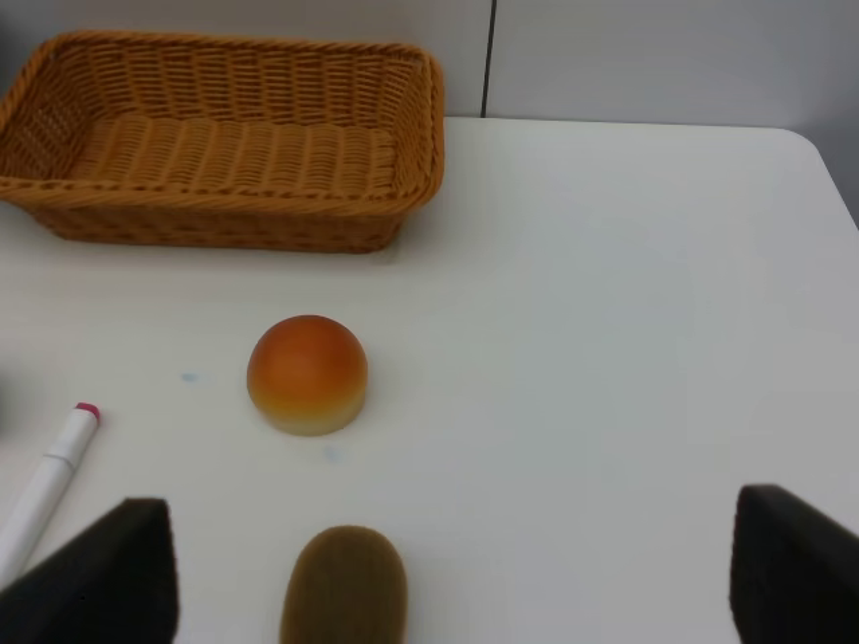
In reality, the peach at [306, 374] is 2.5 inches wide.
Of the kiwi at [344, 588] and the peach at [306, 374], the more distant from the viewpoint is the peach.
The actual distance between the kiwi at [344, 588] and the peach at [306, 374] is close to 4.7 inches.
